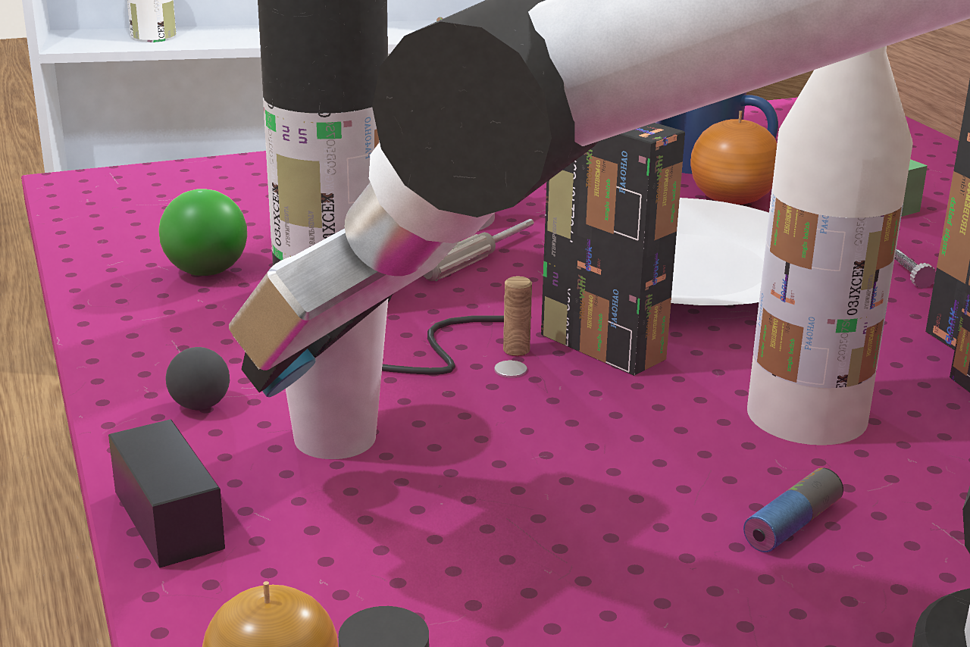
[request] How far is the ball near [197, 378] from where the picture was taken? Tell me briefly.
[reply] 84.0 centimetres, roughly.
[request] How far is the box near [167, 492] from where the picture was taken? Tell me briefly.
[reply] 70.6 centimetres, roughly.
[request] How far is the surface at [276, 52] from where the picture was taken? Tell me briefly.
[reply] 91.0 centimetres, roughly.
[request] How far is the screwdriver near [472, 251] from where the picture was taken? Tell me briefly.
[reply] 106.9 centimetres, roughly.
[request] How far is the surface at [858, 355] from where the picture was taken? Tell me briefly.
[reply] 81.4 centimetres, roughly.
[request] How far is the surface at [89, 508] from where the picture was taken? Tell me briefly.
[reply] 76.3 centimetres, roughly.
